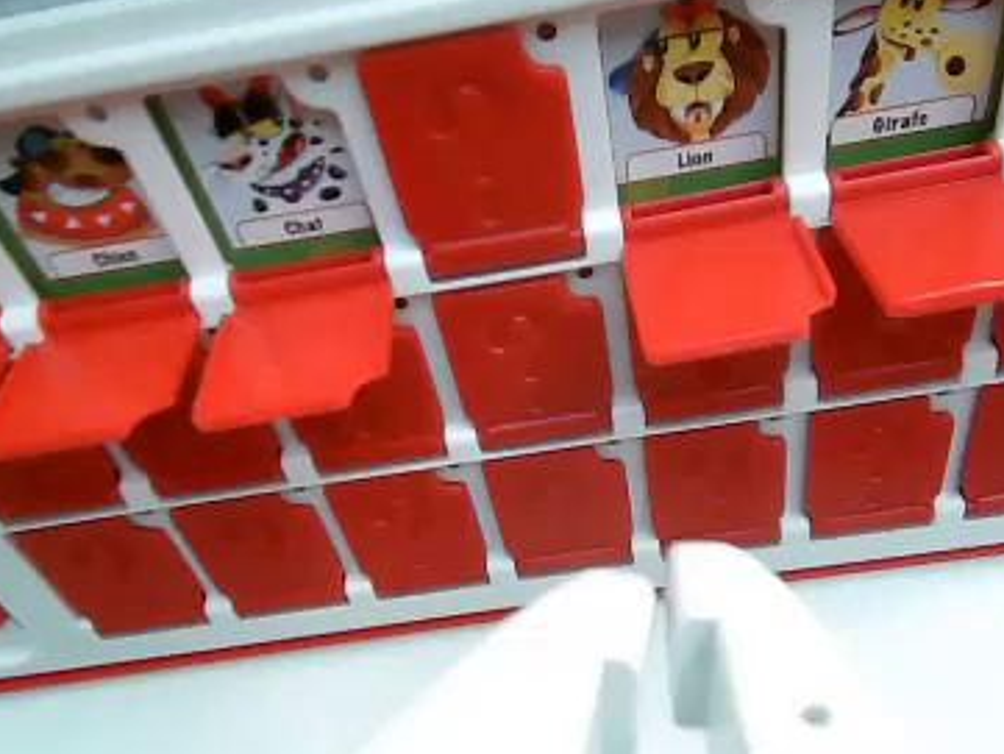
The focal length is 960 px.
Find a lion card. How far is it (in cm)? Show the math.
Pixel: (693, 70)
Edge pixels: (610, 105), (781, 82)
Span in pixels = √((781 - 610)² + (105 - 82)²) = 173 px
Actual span ≈ 2.4 cm
Distance = focal length · actual span / span in pixels = 960 · 2.4 / 173 = 13.3 cm
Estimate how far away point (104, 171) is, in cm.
13.9
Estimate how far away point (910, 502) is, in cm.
20.2
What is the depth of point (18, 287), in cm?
14.9
